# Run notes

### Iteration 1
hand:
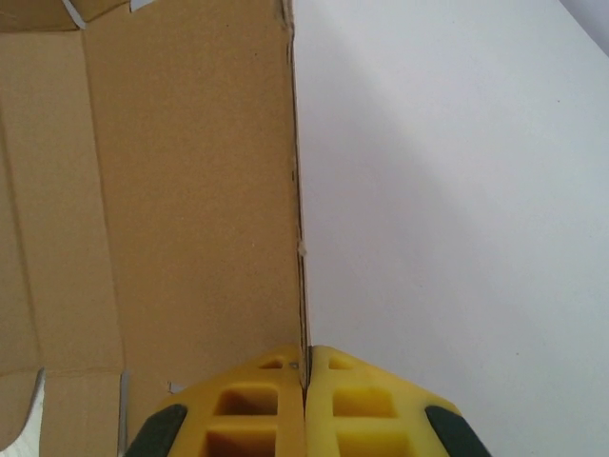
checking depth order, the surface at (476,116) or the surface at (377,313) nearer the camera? The surface at (377,313).
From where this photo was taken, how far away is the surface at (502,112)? 0.307m.
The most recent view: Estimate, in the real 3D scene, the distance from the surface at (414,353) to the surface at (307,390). 0.167m.

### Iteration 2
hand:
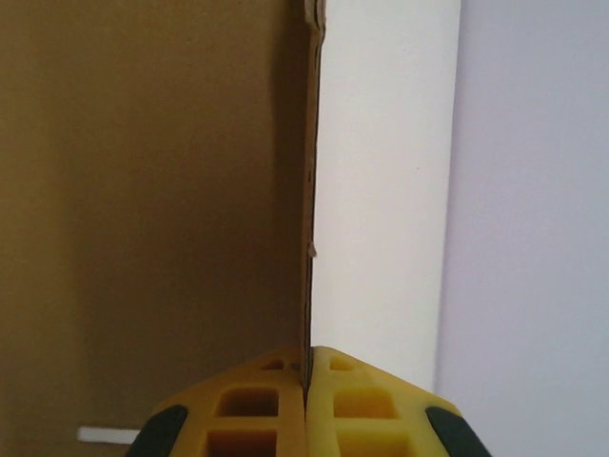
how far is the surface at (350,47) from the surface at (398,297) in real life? 0.252m.
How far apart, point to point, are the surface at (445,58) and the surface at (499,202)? 0.182m.
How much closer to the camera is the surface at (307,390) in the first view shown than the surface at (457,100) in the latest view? 0.388m.
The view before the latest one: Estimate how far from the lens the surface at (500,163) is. 0.287m.
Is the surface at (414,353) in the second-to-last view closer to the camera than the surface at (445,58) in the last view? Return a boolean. True
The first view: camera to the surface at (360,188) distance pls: 0.247m.
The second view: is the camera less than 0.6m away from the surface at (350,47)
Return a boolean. True
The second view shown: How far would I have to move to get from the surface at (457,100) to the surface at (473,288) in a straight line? 0.246m.
